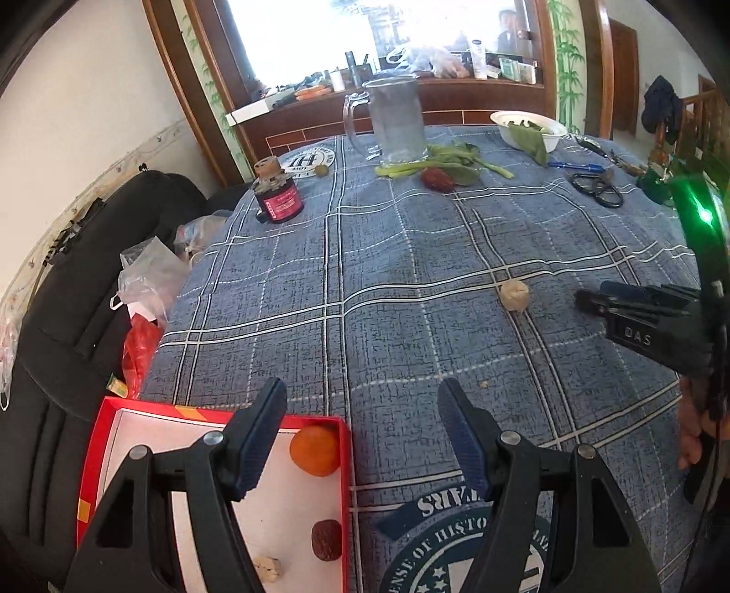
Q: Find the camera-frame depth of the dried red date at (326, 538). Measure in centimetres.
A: Maybe 11.7 cm.
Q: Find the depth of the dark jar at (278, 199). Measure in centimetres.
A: Maybe 34.2 cm.
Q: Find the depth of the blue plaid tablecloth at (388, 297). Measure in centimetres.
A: Maybe 23.9 cm.
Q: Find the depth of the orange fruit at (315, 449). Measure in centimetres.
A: Maybe 14.3 cm.
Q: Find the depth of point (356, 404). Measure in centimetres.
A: Maybe 18.5 cm.
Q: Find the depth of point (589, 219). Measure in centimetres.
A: Maybe 23.2 cm.
